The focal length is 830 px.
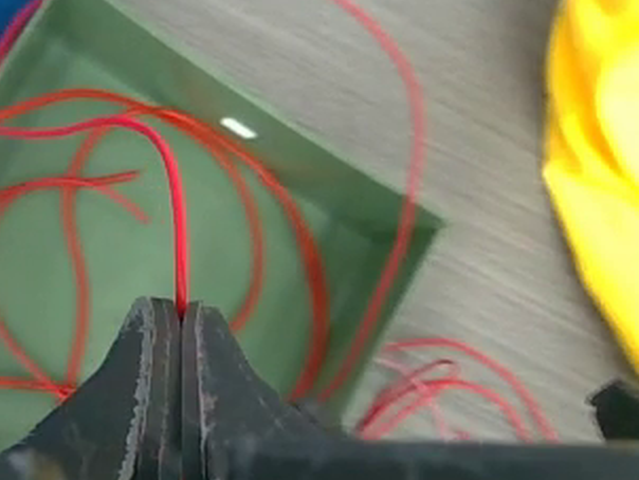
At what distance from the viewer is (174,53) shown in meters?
0.314

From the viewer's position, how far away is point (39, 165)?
34.7cm

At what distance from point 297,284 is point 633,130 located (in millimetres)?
170

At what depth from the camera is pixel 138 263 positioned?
0.360m

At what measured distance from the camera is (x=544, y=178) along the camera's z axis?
1.470ft

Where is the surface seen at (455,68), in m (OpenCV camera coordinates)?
(0.068, -0.088, 0.437)

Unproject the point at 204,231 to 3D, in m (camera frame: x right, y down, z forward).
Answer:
(-0.053, -0.004, 0.374)

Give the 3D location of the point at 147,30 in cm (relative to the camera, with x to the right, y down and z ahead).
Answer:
(-6.5, -7.9, 30.6)

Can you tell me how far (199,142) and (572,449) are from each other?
348 millimetres

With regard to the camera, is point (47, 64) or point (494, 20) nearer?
point (47, 64)

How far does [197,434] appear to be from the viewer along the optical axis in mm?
88

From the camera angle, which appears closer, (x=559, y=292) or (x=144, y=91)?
(x=144, y=91)

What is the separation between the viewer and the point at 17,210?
34.2 centimetres

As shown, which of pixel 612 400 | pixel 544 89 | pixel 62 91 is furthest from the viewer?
pixel 544 89

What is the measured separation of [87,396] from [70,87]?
287 mm

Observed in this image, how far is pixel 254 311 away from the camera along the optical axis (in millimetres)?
379

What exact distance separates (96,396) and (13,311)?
26.3cm

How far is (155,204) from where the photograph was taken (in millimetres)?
366

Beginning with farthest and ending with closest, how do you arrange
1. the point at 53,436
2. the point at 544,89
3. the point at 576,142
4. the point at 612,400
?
the point at 544,89 > the point at 576,142 > the point at 612,400 > the point at 53,436

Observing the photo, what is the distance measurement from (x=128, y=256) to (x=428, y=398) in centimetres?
15.9

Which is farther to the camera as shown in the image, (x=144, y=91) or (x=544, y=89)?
(x=544, y=89)

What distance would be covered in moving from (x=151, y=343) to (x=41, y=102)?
251 millimetres

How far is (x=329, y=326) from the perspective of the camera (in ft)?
1.277
